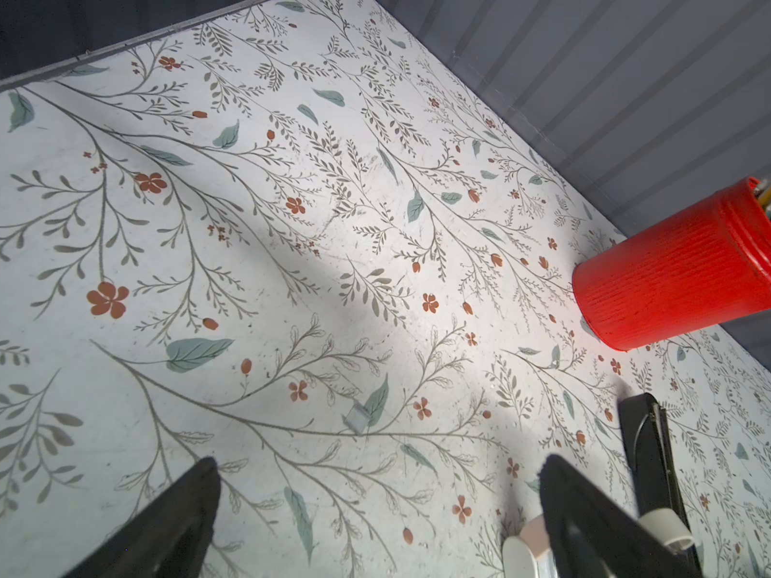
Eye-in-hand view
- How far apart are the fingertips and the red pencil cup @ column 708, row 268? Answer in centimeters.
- Something like 33.3 centimeters.
